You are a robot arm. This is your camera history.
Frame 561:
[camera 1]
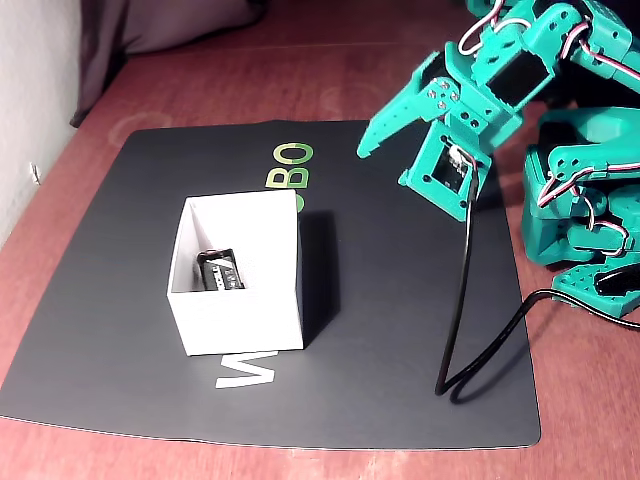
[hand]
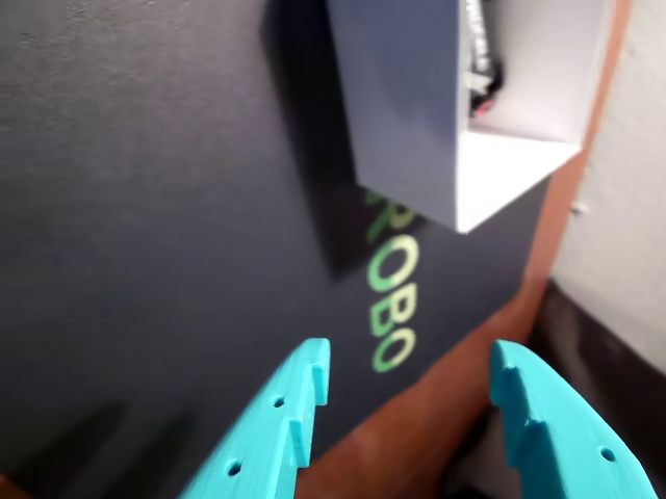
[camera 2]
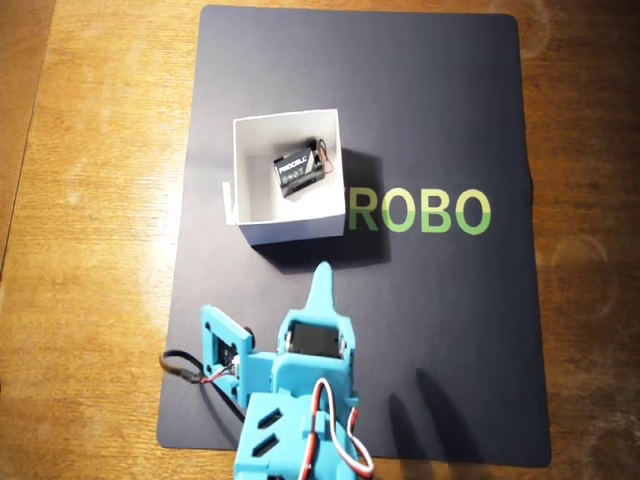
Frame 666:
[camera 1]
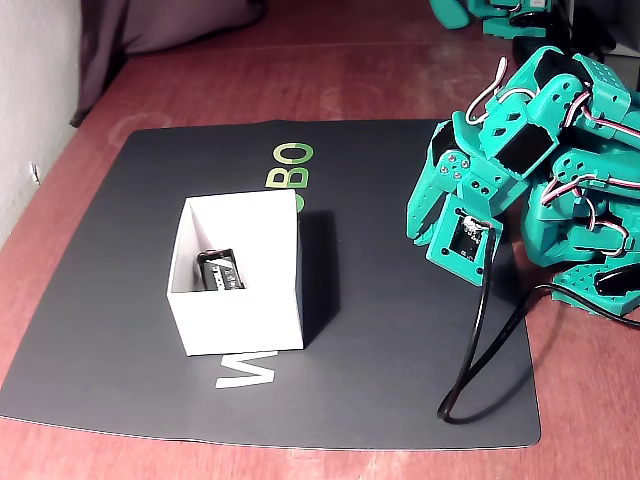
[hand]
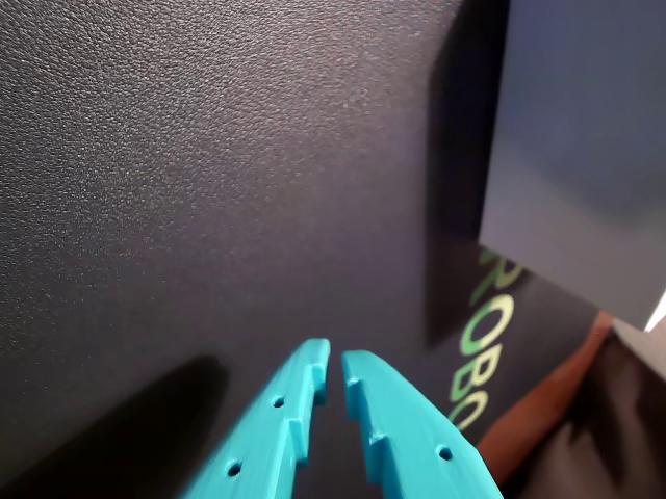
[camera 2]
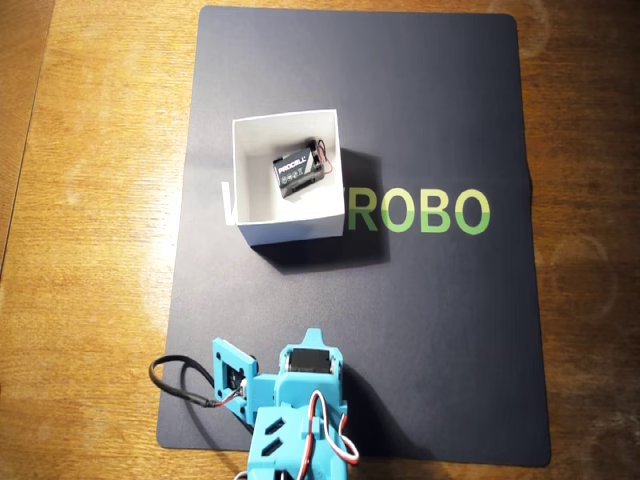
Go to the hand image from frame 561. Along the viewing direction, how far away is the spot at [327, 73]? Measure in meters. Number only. 0.169
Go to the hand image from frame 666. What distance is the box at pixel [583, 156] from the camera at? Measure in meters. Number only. 0.119
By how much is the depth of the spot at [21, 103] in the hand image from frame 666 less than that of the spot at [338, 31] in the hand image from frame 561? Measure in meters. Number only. 0.085
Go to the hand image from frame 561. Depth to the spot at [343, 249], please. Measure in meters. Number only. 0.224
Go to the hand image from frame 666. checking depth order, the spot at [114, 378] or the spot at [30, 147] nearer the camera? spot at [30, 147]
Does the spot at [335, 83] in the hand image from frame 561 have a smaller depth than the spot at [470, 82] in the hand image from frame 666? no
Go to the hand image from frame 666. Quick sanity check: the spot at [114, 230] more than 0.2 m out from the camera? no
